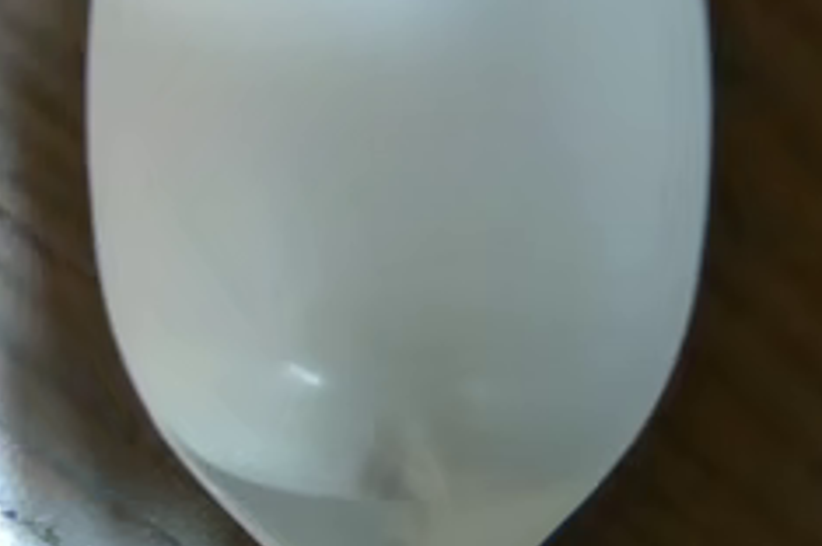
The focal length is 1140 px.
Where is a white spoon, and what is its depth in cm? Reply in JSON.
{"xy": [400, 36], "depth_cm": 6.6}
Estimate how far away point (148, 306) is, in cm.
7.3
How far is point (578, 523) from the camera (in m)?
0.083
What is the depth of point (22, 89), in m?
0.070
